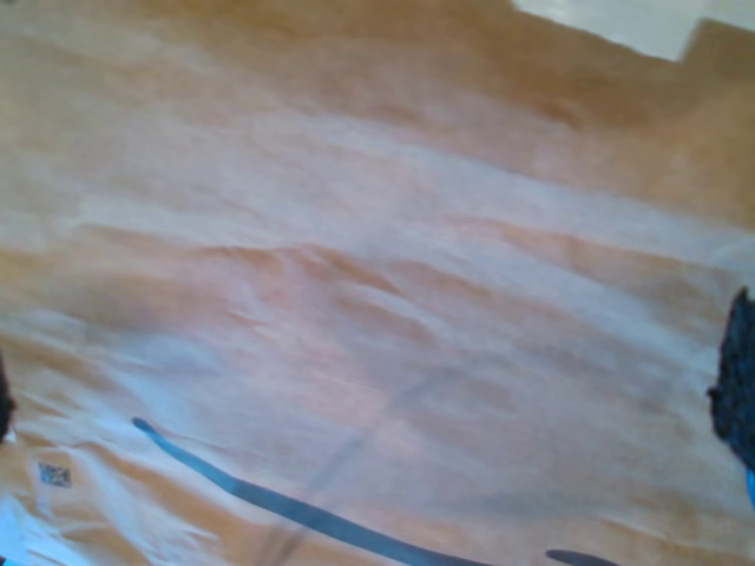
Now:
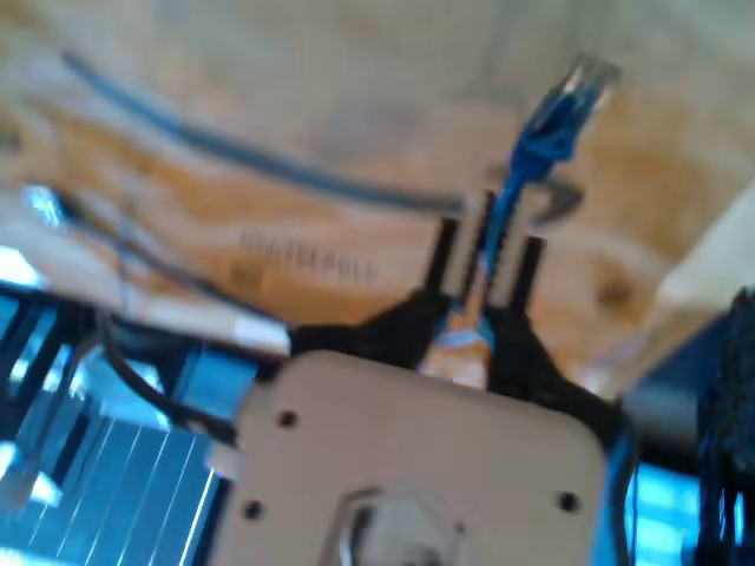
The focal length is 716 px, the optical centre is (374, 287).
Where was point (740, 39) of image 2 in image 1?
out of view
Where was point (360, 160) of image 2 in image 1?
[419, 528]
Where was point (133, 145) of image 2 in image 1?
[185, 491]
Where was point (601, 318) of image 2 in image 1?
out of view
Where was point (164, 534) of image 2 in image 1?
out of view
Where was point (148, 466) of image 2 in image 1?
out of view
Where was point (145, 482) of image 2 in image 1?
out of view
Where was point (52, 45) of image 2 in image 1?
[124, 409]
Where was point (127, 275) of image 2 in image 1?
out of view
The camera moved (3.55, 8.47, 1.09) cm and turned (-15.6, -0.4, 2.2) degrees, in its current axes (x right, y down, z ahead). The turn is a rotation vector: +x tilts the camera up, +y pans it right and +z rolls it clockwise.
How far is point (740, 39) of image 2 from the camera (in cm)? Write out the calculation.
In image 1: out of view, so can't triangulate
Estimated depth ≈ 27.0 cm
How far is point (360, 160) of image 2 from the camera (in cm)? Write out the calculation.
In image 1: (419, 528)
Lens distortion: small
Without the rotation = (419, 528) rotated by (15.6, 0.4, -2.2) degrees = (427, 323)
Parallax in y = 323 − 160 = 163 px
Pixels from centre = 323 − 287 = 36 px
Depth = (focal length × move down − pixels from centre × move ahead) / parallax = (716 × 8.47 − 36 × 1.09) / 163 = (6064.52 − 39.24) / 163 = 6025.28 / 163 = 37.0 cm
